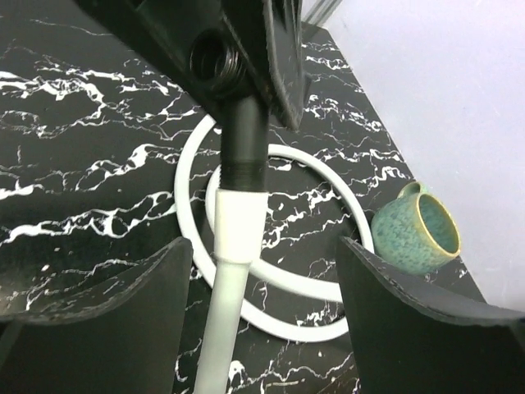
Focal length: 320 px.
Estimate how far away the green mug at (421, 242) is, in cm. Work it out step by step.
Real size ≈ 10.2 cm
Edges: (386, 204), (442, 264)
Size in pixels = √((442 - 386)² + (264 - 204)²) = 82 px
Distance = focal length × real size / size in pixels = 320 × 10.2 / 82 = 39.8 cm
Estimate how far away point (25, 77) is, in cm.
28.4
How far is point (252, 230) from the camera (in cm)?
13.5
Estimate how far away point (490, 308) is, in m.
0.067
